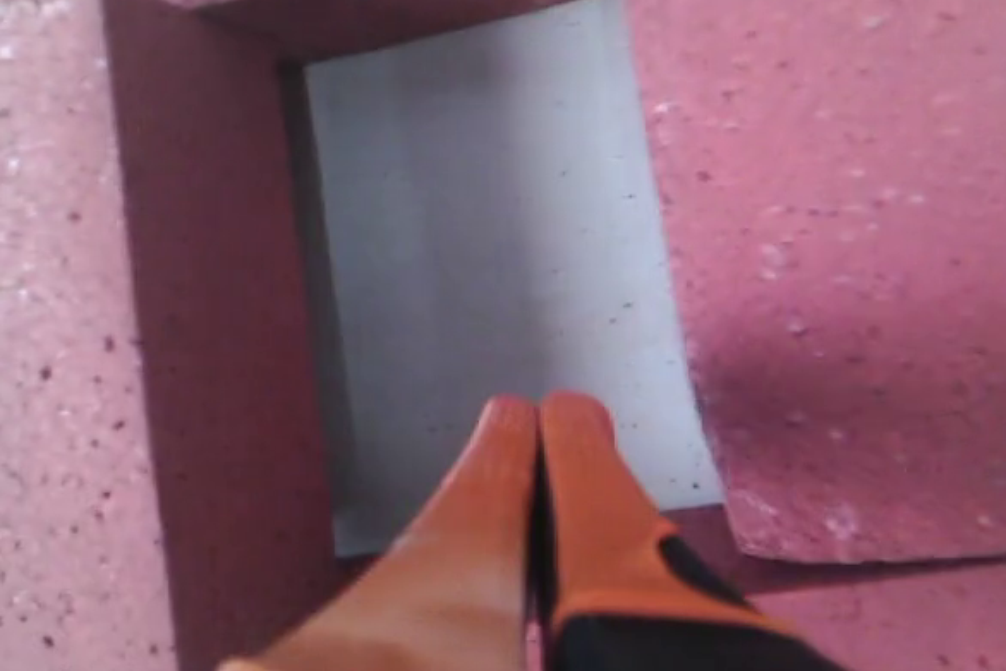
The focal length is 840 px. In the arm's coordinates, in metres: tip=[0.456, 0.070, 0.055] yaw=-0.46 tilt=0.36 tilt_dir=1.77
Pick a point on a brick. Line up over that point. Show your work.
Brick: pixel (867, 45)
Spot straight below the gripper: (612, 351)
Gap right in the image ~ 0.045 m
Gap up in the image ~ 0.062 m
Image right, in the arm's axes = (cos(yaw), sin(yaw)) = (cos(-0.46), sin(-0.46)) = (0.896, -0.444)
Image up, in the arm's axes = (-sin(yaw), cos(yaw)) = (0.444, 0.896)
Move = gap right * image right + gap up * image up = 0.045 * (0.896, -0.444) + 0.062 * (0.444, 0.896) = (0.068, 0.036) m
Target = tip + move = (0.456, 0.070) + (0.068, 0.036) = (0.524, 0.106) m
Length of the move = sqrt(0.068**2 + 0.036**2) = 0.077 m
Lined up before the move (within 0.02 m)? 0.077 >= 0.02, so no
